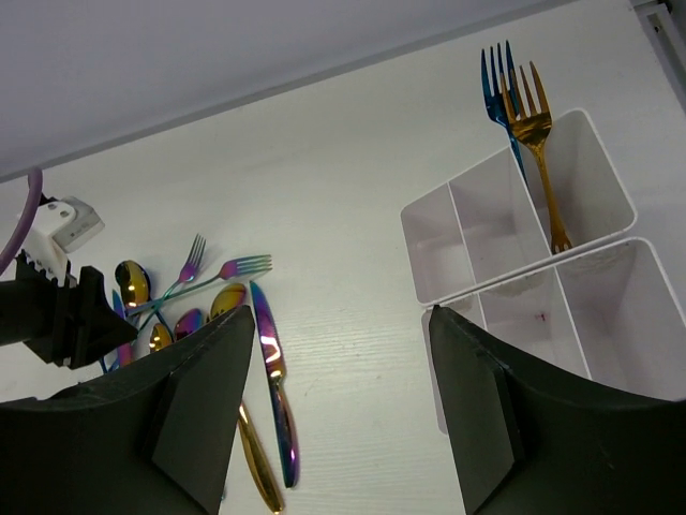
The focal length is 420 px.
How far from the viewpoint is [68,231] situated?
35.0 cm

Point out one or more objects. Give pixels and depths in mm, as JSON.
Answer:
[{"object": "blue fork", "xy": [495, 75], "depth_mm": 283}, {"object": "white containers", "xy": [504, 225], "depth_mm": 397}, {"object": "gold fork", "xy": [534, 116], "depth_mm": 288}]

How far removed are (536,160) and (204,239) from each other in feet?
1.28

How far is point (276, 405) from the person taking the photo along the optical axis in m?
0.41

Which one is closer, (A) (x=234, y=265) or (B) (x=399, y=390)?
(B) (x=399, y=390)

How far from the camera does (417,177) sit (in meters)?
0.46

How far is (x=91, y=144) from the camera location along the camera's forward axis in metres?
0.71

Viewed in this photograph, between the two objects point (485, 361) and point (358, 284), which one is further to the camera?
point (358, 284)

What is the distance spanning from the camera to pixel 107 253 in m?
0.59

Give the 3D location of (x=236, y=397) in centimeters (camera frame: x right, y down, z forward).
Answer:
(-3.1, 4.3, 12.8)

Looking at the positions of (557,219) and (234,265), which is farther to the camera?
(234,265)

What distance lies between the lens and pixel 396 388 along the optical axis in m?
0.38

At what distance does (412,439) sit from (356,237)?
0.21m

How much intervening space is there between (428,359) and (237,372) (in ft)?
0.91

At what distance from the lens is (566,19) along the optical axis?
47.0cm

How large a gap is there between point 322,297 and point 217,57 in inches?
14.44

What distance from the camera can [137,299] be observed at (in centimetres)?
51.4

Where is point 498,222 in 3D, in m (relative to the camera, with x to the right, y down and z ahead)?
(0.151, -0.031, 0.398)
